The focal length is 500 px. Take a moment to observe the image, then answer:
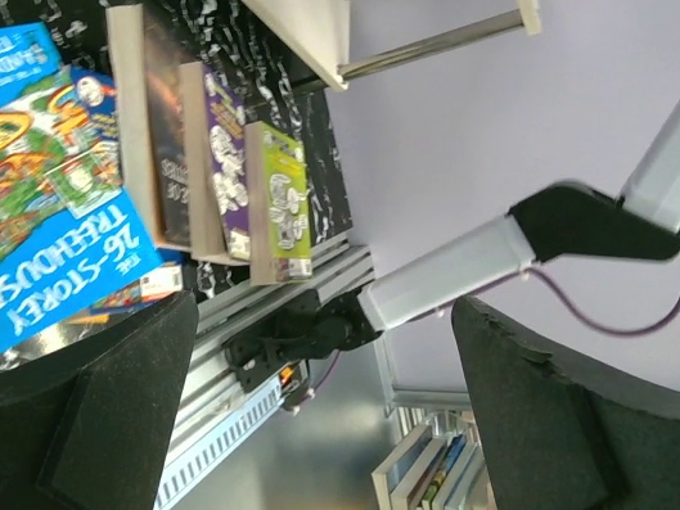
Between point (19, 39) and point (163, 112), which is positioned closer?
point (19, 39)

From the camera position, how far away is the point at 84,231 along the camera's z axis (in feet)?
1.178

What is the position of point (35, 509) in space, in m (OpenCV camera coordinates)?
(-0.043, 0.036, 0.070)

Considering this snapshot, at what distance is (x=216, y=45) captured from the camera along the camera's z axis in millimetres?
610

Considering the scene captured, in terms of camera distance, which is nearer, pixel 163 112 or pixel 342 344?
pixel 163 112

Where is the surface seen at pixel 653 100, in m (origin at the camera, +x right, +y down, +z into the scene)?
(0.424, -0.209, 0.673)

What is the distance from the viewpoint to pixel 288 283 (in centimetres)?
70.7

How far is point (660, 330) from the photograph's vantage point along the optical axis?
0.740 m

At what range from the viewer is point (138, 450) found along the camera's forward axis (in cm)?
10.5

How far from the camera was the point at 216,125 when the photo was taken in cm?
51.6

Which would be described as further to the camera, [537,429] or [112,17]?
[112,17]

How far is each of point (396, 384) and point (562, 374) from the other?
907 mm

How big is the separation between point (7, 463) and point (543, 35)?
0.804 metres

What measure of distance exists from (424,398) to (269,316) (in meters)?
0.430

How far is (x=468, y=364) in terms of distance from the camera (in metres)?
0.137

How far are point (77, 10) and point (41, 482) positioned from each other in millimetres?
496

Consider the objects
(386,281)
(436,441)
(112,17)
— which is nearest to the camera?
(112,17)

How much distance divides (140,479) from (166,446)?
1.6cm

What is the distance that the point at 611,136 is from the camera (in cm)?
70.5

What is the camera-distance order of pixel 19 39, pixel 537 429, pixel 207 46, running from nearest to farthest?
pixel 537 429 → pixel 19 39 → pixel 207 46

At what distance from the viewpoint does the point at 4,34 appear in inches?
13.11

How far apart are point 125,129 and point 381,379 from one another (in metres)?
0.659

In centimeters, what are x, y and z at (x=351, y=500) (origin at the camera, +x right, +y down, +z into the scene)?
(1.8, 38.1, 78.4)
